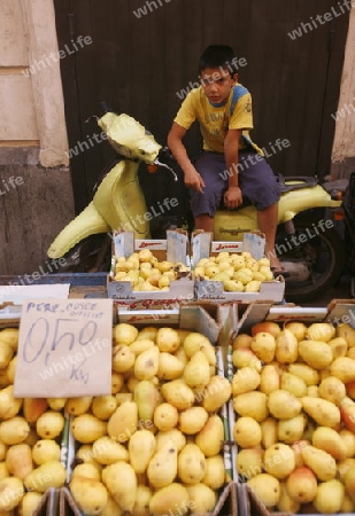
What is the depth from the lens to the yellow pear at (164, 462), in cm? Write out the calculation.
Edges: (164, 443), (162, 488)
True size across the line of sight ≈ 15.1 cm
Size in the image = √((164 − 162)² + (488 − 443)²) = 45 px
Focal length ≈ 500 px
Distance = focal length × true size / size in the image = 500 × 15.1 / 45 = 167.8 cm
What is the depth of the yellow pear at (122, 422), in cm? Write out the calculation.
Edges: (136, 403), (111, 438)
True size across the line of sight ≈ 15.6 cm
Size in the image = √((136 − 111)² + (438 − 403)²) = 43 px
Distance = focal length × true size / size in the image = 500 × 15.6 / 43 = 181.4 cm
